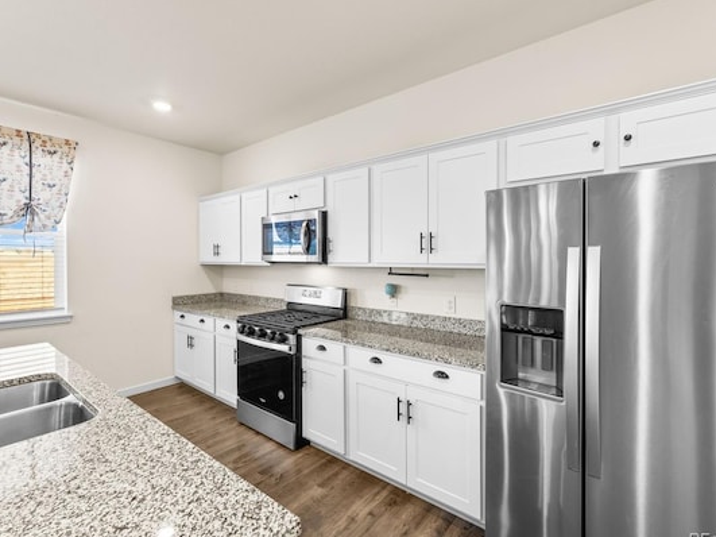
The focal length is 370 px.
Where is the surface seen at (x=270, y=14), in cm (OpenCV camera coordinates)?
(-48, -139, 197)

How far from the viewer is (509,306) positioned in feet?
5.76

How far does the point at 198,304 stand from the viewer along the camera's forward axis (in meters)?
4.34

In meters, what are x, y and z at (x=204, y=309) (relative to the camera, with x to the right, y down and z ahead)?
(-1.65, 0.44, 3.89)

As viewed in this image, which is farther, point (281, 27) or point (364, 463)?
point (364, 463)

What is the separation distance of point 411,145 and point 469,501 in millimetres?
2390

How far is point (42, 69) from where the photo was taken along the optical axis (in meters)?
2.46

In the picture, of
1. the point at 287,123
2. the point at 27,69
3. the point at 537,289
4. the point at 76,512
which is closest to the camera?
the point at 76,512

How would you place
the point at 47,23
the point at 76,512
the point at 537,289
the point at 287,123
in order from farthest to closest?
1. the point at 287,123
2. the point at 47,23
3. the point at 537,289
4. the point at 76,512

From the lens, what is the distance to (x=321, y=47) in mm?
2296

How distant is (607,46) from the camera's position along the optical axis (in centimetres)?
212

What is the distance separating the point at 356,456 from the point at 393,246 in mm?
1456

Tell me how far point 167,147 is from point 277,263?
2.00m

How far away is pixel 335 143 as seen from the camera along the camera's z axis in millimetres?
3412

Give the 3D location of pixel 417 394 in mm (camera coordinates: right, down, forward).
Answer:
(341, 734, 2172)

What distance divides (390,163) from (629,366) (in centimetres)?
180

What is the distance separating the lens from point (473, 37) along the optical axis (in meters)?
2.24

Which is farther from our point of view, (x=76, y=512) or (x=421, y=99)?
(x=421, y=99)

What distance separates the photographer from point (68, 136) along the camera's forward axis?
3.28m

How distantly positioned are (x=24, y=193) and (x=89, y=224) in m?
0.55

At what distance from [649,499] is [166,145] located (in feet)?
15.6

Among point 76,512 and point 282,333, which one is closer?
point 76,512

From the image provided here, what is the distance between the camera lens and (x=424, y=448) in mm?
2166
